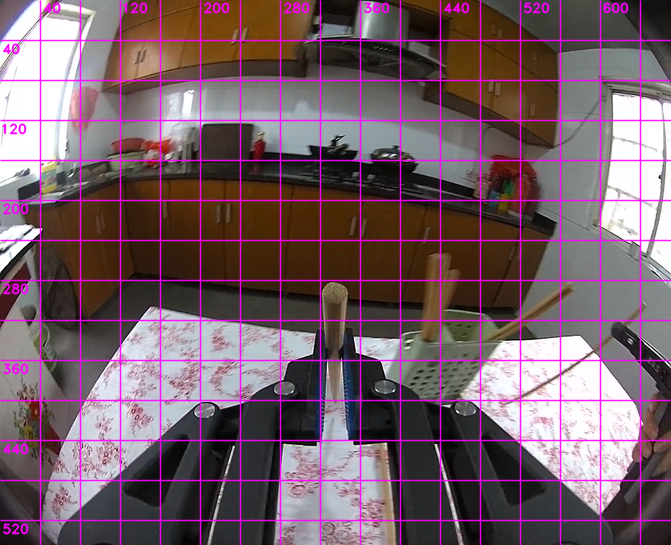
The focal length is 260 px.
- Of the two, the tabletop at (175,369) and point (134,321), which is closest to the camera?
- The tabletop at (175,369).
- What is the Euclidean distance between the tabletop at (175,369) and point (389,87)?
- 2.01 metres.
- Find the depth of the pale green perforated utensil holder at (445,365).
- 0.29 metres.
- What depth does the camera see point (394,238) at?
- 1.45 metres.
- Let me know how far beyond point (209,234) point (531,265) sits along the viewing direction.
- 0.21 metres.
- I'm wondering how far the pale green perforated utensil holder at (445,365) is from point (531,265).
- 1.90 metres.
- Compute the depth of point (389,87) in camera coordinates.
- 1.50 metres.
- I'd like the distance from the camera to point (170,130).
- 1.44 metres.
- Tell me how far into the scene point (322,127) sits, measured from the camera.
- 1.63 metres.
